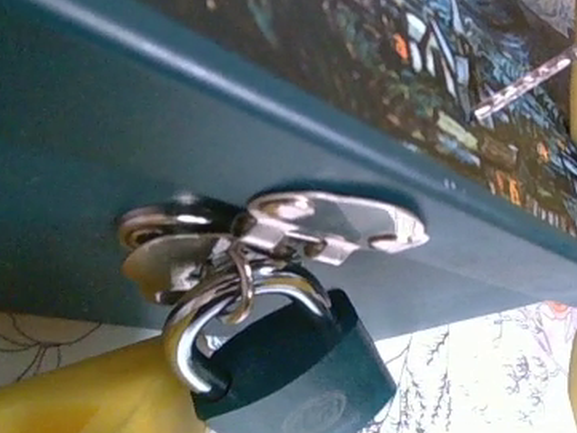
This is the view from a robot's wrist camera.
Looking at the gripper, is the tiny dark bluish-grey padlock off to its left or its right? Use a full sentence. The side of the gripper that the tiny dark bluish-grey padlock is on is the left.
